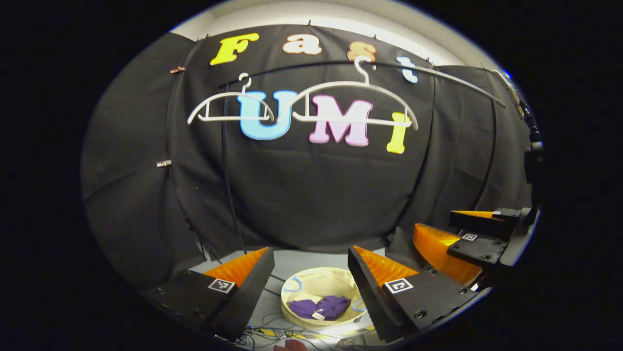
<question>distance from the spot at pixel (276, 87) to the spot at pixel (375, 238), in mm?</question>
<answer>roughly 1492 mm</answer>
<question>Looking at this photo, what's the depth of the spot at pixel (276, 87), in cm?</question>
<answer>roughly 68.8 cm</answer>
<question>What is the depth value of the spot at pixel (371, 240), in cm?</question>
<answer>roughly 122.2 cm</answer>
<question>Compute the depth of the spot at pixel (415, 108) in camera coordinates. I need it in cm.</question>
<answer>roughly 62.8 cm</answer>
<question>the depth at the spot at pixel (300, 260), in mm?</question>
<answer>roughly 1031 mm</answer>
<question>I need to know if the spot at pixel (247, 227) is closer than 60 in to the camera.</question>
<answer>yes</answer>
